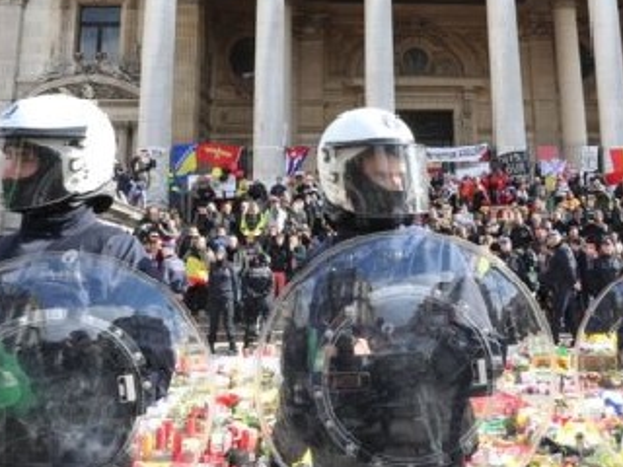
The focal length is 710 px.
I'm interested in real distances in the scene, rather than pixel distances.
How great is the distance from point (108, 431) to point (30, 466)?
216 mm

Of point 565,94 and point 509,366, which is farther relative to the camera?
point 565,94

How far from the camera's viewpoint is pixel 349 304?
7.16 feet

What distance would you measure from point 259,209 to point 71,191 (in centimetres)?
1186

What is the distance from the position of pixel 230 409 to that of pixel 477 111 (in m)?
23.3

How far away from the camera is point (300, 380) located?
7.18ft

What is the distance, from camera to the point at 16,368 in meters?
2.23

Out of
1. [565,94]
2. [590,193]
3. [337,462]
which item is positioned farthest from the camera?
[565,94]

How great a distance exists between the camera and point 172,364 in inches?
90.3

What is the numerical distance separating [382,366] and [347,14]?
2677cm

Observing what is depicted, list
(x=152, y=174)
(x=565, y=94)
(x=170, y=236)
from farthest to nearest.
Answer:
(x=565, y=94) → (x=152, y=174) → (x=170, y=236)

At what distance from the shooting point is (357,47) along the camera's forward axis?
27211 mm

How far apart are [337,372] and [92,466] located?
74 cm

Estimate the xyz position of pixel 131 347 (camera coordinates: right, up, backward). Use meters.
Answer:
(-0.53, -0.34, -2.25)

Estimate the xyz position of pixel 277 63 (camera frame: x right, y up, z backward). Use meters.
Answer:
(-0.95, 4.91, -20.47)

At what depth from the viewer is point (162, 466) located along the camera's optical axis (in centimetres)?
234

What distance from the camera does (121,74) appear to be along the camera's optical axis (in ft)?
81.0

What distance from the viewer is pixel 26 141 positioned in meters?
2.76

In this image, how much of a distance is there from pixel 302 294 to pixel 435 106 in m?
25.3

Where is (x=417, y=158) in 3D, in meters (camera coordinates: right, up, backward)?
(0.41, 0.29, -2.70)

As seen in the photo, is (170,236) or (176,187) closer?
(170,236)

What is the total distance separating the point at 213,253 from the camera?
11210mm

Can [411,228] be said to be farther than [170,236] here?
No
